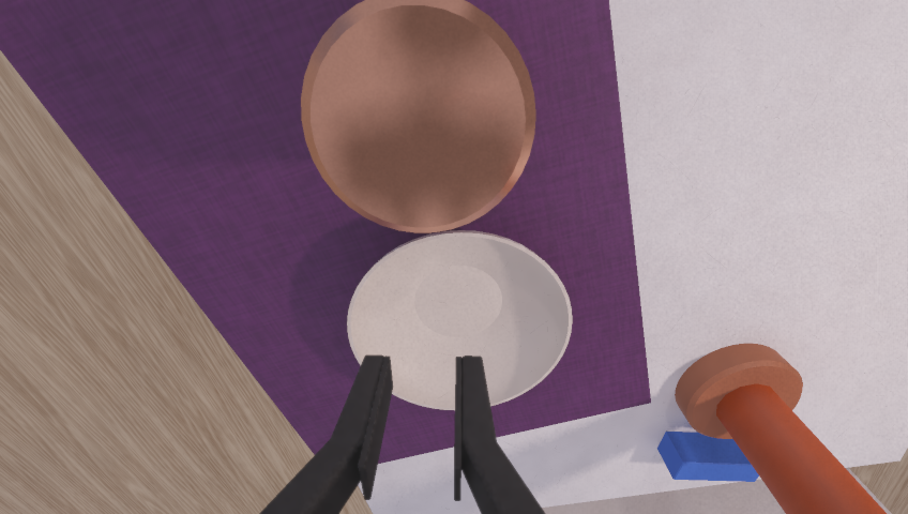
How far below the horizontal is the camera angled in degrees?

61

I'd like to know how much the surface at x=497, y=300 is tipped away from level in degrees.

2

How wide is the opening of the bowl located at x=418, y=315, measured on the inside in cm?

13.9

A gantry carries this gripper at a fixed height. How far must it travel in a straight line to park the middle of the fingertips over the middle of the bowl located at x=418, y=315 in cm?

8.7

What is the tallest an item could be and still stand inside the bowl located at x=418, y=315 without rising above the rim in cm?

3.3

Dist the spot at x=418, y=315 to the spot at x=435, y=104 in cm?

19.3

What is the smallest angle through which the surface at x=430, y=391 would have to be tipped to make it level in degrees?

56

